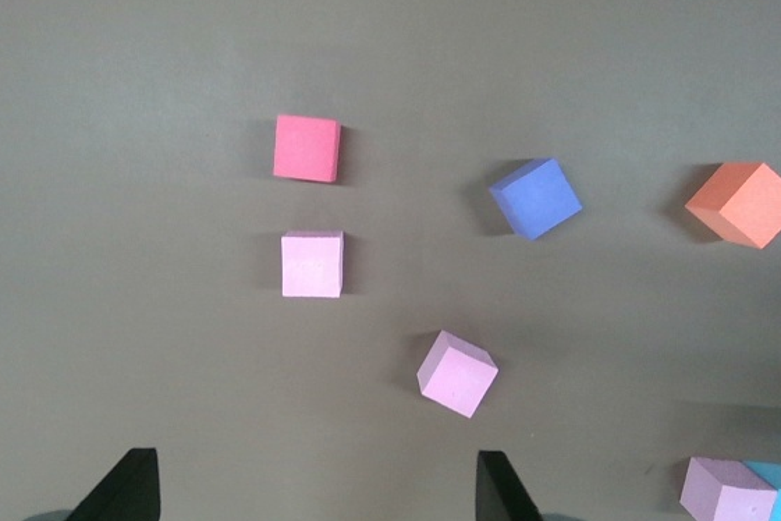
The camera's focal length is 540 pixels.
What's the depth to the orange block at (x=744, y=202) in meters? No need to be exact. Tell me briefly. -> Close to 0.53 m.
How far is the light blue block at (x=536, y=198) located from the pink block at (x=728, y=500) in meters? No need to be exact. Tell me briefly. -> Straight line: 0.41 m.
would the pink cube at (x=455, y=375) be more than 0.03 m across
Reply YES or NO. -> YES
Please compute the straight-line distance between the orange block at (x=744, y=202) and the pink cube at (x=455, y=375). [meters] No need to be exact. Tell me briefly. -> Somewhere around 0.33 m.
